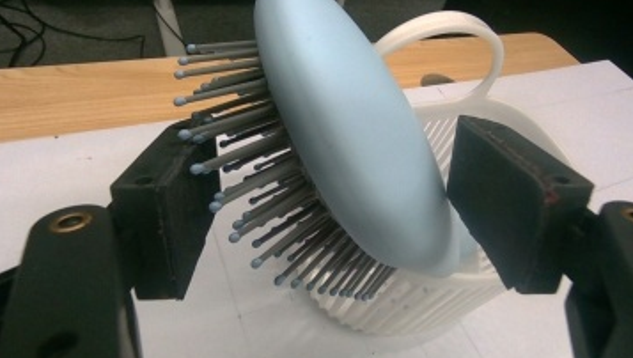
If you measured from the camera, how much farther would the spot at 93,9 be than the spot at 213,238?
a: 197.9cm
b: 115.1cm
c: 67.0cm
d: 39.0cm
b: 115.1cm
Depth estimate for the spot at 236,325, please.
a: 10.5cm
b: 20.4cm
b: 20.4cm
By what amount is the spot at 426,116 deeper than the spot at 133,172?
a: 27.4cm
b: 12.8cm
b: 12.8cm
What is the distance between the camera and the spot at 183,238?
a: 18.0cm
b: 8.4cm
b: 8.4cm
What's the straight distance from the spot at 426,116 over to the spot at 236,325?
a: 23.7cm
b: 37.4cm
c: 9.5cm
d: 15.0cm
d: 15.0cm
